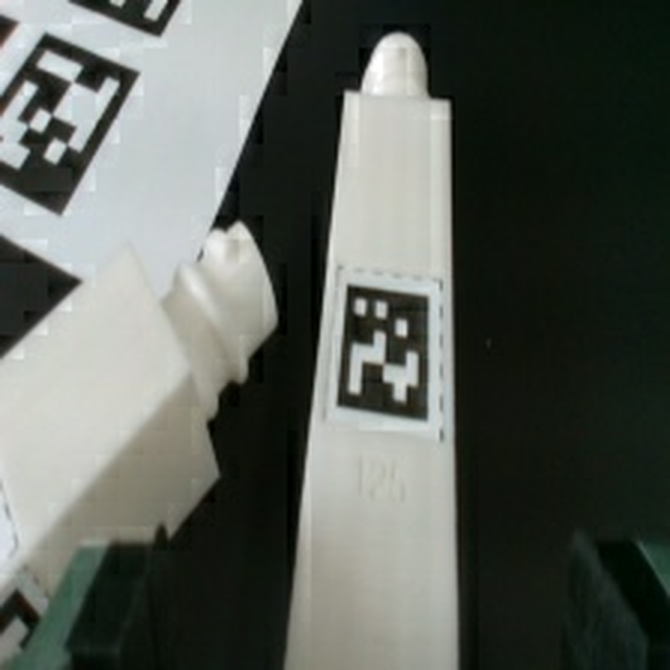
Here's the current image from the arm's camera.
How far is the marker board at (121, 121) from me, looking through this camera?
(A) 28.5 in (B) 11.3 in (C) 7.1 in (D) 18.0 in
C
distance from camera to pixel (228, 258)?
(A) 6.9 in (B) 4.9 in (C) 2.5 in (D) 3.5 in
B
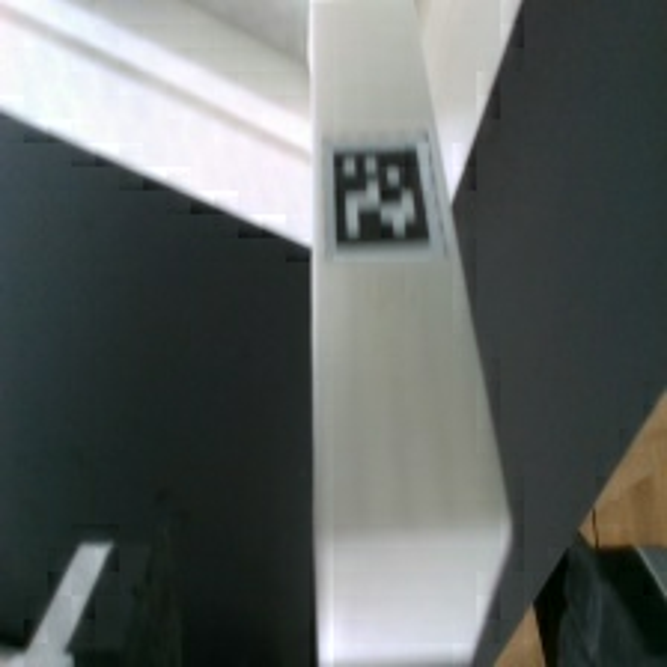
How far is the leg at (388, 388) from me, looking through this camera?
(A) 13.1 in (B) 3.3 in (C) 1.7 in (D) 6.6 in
B
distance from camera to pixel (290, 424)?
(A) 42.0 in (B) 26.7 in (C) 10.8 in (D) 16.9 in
C
